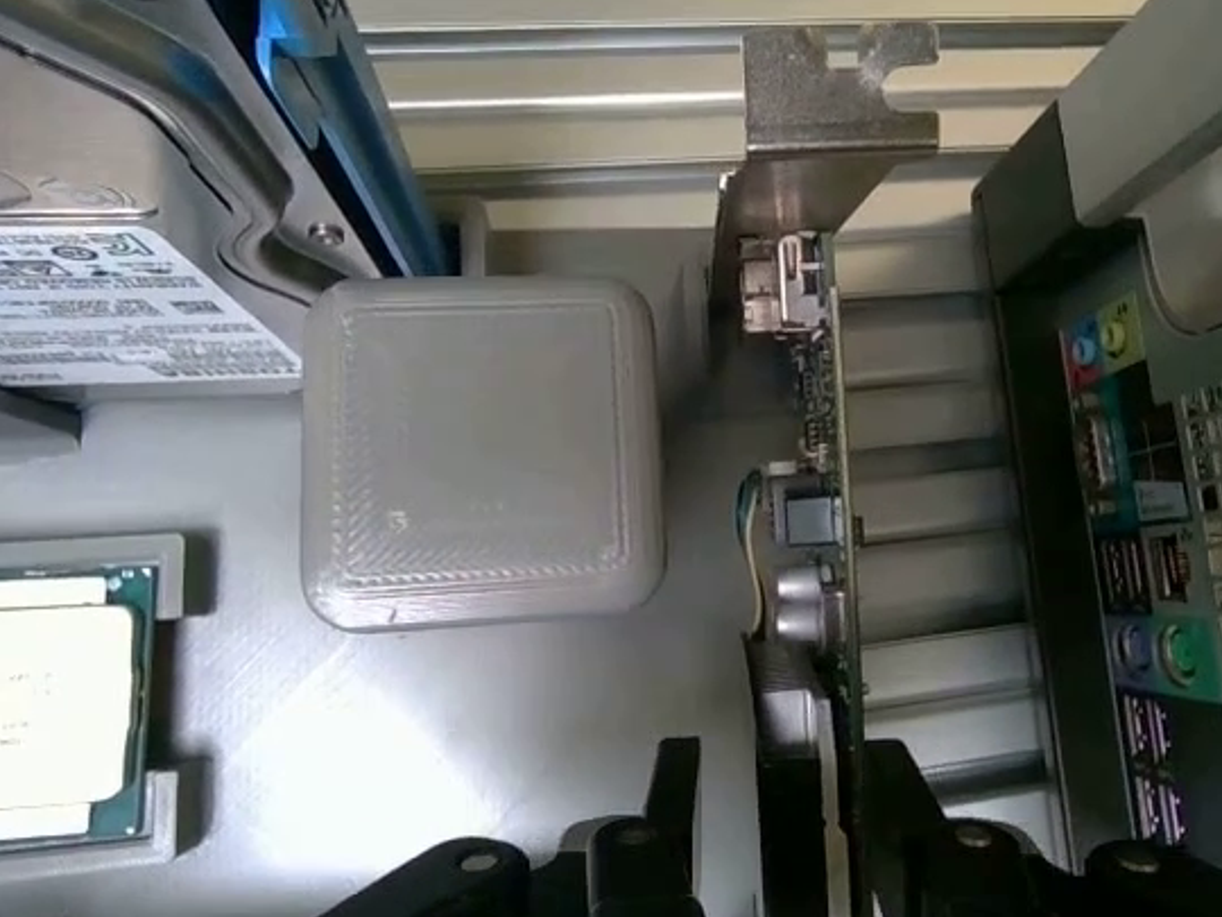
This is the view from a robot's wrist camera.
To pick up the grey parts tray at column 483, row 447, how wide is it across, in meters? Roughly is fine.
0.03
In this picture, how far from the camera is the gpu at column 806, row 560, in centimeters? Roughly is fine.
13
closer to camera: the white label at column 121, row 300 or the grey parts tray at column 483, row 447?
grey parts tray
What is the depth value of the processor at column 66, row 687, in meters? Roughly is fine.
0.17
